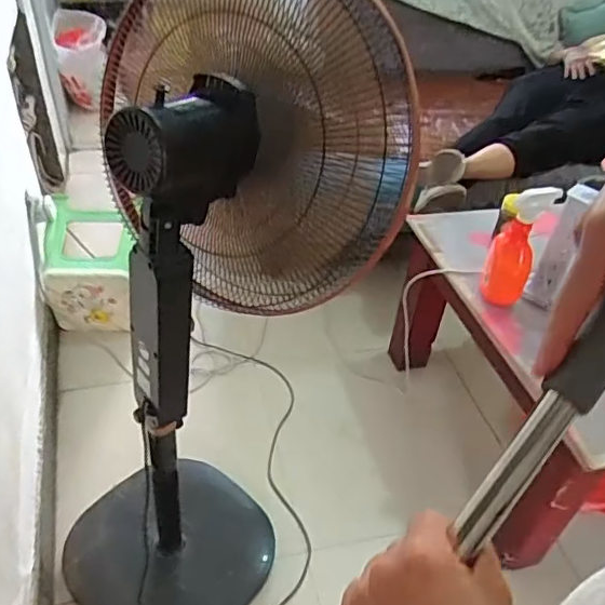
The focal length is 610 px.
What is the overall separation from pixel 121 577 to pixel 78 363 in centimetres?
75.8

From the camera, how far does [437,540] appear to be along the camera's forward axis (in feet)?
1.044

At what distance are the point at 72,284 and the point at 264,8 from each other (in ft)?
3.827

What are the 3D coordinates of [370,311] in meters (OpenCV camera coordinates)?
(0.223, 0.032, 2.007)

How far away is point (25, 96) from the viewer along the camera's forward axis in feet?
7.265

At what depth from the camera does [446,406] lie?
179.1 centimetres

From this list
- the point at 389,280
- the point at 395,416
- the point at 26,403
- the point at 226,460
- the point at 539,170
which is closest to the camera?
the point at 26,403

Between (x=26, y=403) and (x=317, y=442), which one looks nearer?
(x=26, y=403)

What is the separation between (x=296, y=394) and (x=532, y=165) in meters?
1.318

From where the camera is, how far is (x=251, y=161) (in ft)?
2.772

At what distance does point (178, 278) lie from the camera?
85.3 centimetres

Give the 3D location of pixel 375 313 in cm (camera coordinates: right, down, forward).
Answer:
(24.5, 4.0, 204.1)

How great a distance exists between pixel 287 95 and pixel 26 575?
0.991 meters

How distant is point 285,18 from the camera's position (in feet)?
2.493

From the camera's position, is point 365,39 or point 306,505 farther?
point 306,505

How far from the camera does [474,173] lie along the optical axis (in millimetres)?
2116

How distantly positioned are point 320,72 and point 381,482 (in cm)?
111.9

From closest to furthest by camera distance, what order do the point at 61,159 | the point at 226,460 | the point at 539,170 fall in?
the point at 226,460 → the point at 539,170 → the point at 61,159

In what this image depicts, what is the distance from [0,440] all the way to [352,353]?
1.171 metres

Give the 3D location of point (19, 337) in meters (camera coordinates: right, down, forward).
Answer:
(-0.665, 0.084, 1.435)

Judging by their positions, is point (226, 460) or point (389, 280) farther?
point (389, 280)

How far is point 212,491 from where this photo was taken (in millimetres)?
1447

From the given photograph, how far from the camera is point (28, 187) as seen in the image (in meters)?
1.836
